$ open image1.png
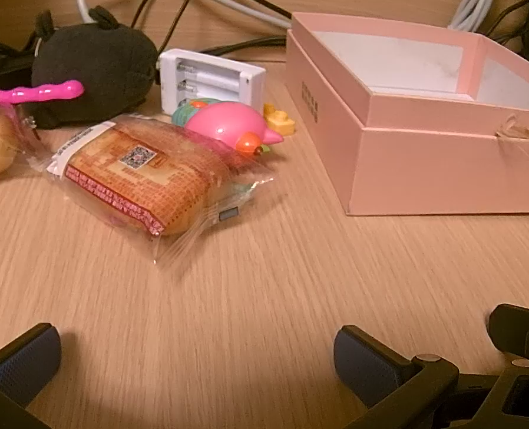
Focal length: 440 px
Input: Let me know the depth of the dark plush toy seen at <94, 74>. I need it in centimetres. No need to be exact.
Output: 27
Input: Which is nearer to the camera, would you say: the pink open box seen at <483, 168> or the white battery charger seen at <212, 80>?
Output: pink open box
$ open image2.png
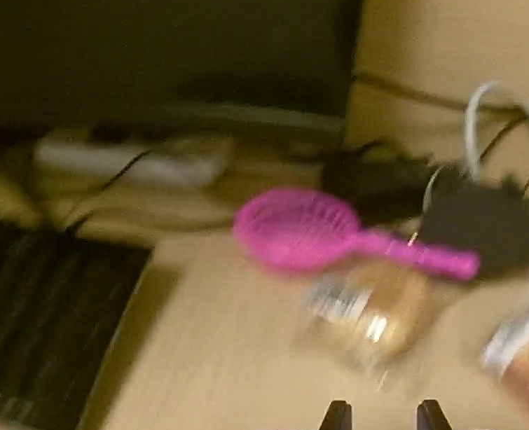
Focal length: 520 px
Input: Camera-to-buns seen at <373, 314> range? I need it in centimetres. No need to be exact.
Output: 29
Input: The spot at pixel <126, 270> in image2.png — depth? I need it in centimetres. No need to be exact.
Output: 31
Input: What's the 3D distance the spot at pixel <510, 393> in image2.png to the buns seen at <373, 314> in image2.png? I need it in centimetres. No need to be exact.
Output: 10
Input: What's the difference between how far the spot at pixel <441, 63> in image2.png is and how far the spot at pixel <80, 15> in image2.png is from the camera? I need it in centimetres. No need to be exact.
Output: 10
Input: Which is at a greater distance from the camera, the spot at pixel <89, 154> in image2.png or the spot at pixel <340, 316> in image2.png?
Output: spot at pixel <89, 154> in image2.png
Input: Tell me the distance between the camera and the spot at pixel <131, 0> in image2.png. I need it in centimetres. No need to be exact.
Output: 31
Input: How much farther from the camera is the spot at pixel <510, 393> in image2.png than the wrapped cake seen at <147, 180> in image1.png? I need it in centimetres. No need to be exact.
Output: 9
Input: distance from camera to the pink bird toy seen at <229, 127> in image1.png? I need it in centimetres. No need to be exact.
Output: 23
